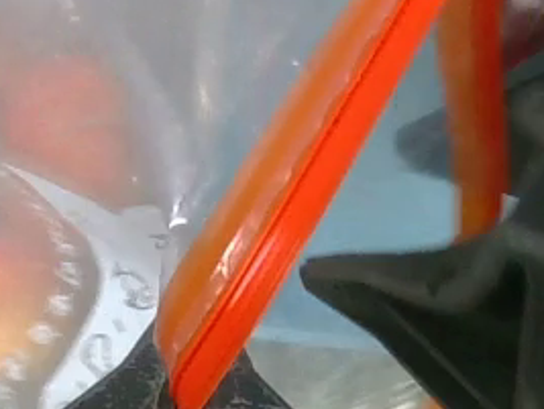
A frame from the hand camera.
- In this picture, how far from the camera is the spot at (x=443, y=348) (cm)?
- 19.6 centimetres
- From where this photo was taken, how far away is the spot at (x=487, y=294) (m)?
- 0.170 metres
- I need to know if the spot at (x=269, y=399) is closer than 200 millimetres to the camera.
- Yes
